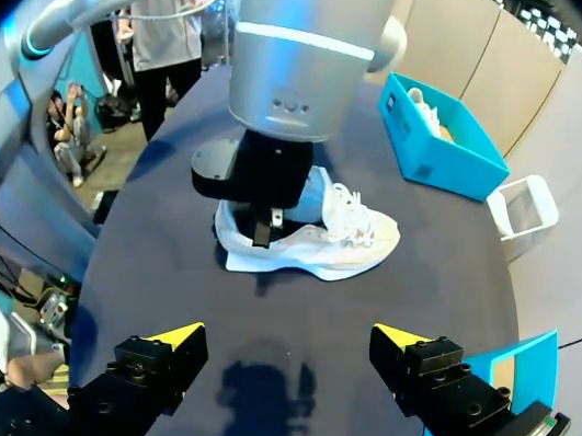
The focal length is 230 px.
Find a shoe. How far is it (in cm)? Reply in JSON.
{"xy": [357, 237], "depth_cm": 30.7}
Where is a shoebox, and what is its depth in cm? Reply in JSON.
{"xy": [467, 167], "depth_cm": 40.2}
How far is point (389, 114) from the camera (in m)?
0.548
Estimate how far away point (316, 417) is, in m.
0.262
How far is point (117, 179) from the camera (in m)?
1.366
